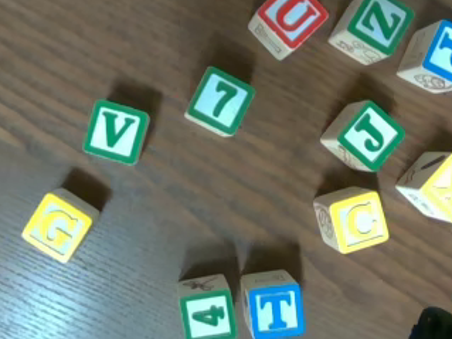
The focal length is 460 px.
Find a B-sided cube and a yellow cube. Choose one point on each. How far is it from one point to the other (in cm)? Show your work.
B-sided cube: at (441, 185), depth ~ 26.3 cm
Yellow cube: at (63, 219), depth ~ 25.7 cm
Gap across the image ~ 21.6 cm
Depth gap = 26.3 - 25.7 = 0.6 cm
Straight-line distance = sqrt(gap across the image**2 + depth gap**2) = sqrt(21.6**2 + 0.6**2) = 21.6 cm
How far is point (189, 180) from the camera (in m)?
0.29
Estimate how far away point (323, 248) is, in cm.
29.4
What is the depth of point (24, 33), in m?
0.28
